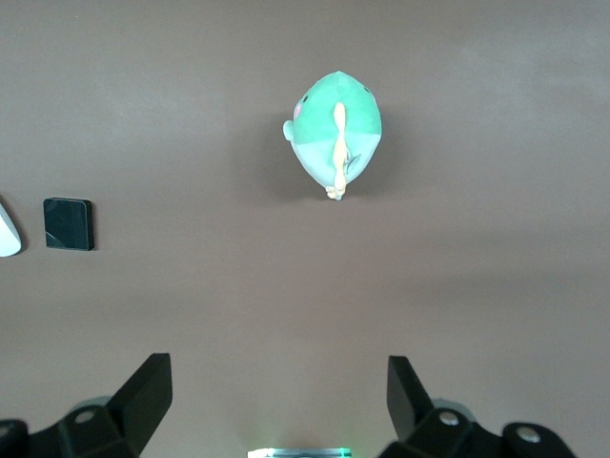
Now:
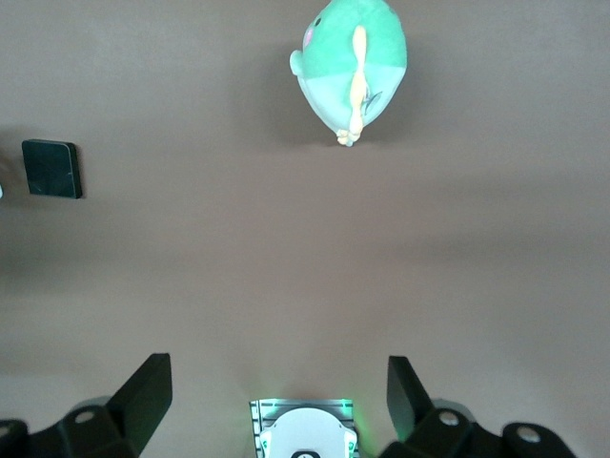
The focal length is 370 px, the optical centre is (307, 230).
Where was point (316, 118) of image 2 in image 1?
[308, 176]
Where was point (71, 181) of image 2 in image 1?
[85, 235]
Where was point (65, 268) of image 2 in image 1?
[72, 317]
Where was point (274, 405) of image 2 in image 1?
[272, 456]
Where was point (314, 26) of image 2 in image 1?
[302, 102]
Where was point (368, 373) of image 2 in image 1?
[365, 419]
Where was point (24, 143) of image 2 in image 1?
[45, 201]
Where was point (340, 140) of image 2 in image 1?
[330, 195]
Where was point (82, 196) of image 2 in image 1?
[94, 248]
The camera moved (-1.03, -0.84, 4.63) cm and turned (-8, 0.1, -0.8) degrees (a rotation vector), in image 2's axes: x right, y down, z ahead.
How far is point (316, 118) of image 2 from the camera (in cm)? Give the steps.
In image 1: (308, 176)
Lens distortion: small
Without the rotation = (308, 176) rotated by (8, -0.1, 0.8) degrees = (309, 122)
Disparity in x = 309 - 316 = -7 px, too small to triangulate
Estimated depth: about 52.2 cm
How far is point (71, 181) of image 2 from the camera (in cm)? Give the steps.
In image 1: (85, 235)
Lens distortion: small
Without the rotation = (85, 235) rotated by (8, -0.1, 0.8) degrees = (83, 180)
Disparity in x = 83 - 71 = 12 px
Pixels from centre = 83 - 307 = -224 px
Depth = (focal length * move right - pixels from centre * move ahead) / disparity = (370 * (-1.03) - (-224) * 4.63) / 12 = (-381.1 - (-1037.12)) / 12 = 656.02 / 12 = 54.7 cm
